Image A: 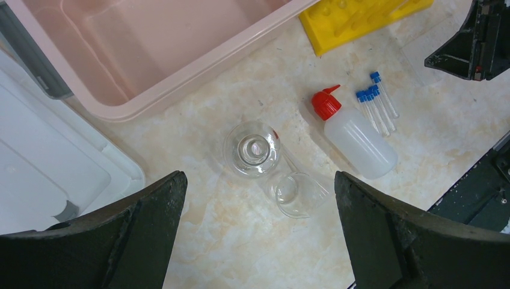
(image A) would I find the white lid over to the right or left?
Left
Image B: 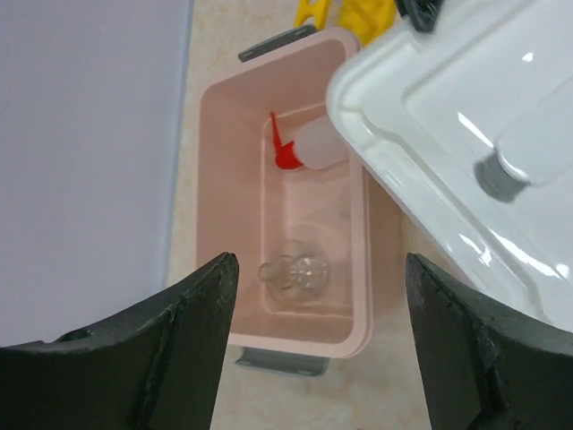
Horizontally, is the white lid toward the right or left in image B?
Right
